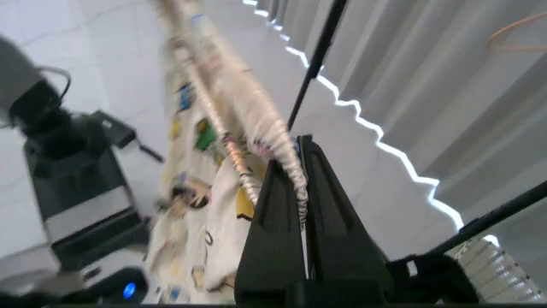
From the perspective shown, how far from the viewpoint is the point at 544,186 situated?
0.56 meters

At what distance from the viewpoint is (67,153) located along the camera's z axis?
1.789 ft

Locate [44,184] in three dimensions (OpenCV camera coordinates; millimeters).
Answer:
(-438, 59, 521)

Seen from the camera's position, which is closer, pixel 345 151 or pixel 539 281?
pixel 539 281

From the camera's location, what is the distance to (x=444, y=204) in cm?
127.2

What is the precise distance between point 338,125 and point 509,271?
98.4cm

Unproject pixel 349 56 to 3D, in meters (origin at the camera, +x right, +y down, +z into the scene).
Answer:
(0.409, -0.519, 1.463)

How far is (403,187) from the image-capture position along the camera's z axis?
1359 millimetres

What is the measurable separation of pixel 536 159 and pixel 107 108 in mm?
1711

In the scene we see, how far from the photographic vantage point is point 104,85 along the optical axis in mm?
1368

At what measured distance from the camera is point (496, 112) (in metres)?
0.96

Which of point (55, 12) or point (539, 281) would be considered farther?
point (55, 12)

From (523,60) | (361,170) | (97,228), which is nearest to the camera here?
(97,228)

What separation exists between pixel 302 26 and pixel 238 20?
577mm

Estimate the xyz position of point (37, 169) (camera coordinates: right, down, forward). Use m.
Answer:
(-0.466, 0.032, 0.539)

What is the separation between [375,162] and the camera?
4.698 ft

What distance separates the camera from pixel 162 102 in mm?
1377

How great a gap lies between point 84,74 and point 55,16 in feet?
1.94

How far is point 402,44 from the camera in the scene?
1191 mm

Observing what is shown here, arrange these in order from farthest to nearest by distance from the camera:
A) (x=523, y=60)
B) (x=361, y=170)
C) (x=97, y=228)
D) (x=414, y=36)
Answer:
(x=361, y=170), (x=414, y=36), (x=523, y=60), (x=97, y=228)

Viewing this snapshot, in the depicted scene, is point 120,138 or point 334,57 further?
point 334,57

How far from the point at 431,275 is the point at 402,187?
0.82m

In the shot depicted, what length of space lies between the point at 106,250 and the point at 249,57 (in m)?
1.50
